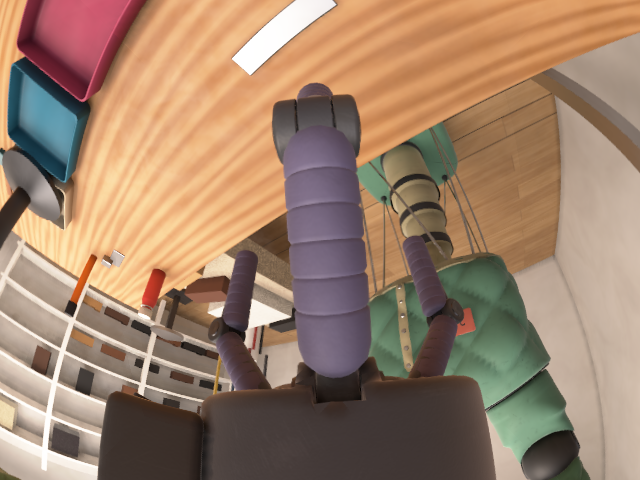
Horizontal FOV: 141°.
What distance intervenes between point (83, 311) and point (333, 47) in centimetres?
323.9

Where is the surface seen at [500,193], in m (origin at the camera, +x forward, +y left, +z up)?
(1.312, -1.104, 0.284)

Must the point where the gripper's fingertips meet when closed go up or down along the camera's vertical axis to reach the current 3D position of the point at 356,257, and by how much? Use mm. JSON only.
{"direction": "down", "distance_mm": 18}

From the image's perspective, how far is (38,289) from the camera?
1.528 meters

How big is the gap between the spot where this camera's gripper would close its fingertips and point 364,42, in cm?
14.4

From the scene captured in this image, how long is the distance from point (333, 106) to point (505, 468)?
8.756ft

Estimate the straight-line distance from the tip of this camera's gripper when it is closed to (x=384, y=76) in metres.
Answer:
0.139

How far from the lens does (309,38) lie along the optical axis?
15.8 centimetres

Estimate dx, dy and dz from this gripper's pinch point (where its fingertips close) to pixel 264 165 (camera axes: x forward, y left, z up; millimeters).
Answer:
(125, 60, 62)

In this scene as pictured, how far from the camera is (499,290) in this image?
37.0cm

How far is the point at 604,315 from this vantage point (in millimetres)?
906

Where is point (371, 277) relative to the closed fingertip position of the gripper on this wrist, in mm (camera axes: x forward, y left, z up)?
(1937, -414, -319)

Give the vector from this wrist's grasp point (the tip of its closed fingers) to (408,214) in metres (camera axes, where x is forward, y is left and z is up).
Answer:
(0.584, -0.251, 0.058)

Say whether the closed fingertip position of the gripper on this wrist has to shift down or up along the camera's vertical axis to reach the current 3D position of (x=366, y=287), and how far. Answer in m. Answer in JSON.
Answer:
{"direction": "down", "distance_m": 0.023}

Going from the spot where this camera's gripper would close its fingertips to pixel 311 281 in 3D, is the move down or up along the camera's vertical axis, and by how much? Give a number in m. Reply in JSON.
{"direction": "down", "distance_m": 0.022}

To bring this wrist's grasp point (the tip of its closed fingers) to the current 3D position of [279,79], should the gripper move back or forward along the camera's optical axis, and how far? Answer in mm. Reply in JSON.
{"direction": "forward", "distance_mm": 54}

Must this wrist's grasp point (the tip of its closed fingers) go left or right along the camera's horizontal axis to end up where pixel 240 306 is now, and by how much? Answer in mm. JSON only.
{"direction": "left", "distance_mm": 43}

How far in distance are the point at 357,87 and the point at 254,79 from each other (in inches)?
3.42

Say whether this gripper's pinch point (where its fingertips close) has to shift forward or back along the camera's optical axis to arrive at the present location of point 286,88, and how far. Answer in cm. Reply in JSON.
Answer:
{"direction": "forward", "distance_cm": 6.1}

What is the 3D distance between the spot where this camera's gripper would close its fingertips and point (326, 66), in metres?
0.132
